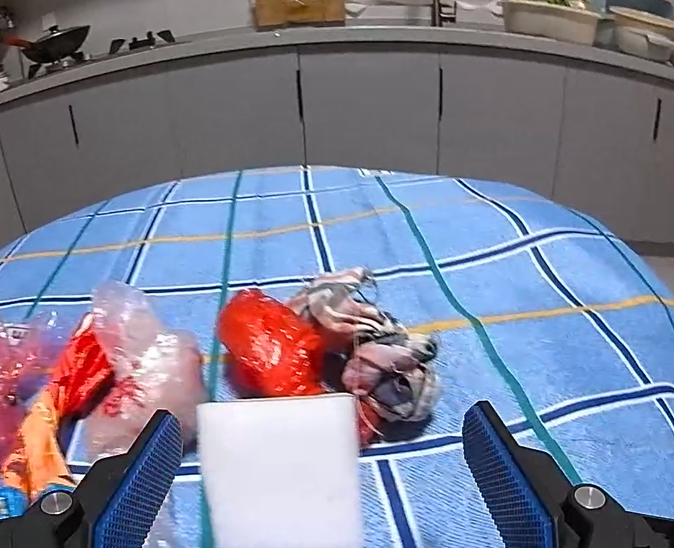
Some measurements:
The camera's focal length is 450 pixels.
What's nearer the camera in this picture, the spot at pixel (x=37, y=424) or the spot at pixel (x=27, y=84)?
the spot at pixel (x=37, y=424)
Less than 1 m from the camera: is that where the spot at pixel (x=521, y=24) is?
nope
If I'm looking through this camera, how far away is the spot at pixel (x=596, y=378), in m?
0.20 m
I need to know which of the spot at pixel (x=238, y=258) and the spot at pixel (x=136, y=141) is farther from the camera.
the spot at pixel (x=136, y=141)
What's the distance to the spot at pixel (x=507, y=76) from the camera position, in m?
1.22 m
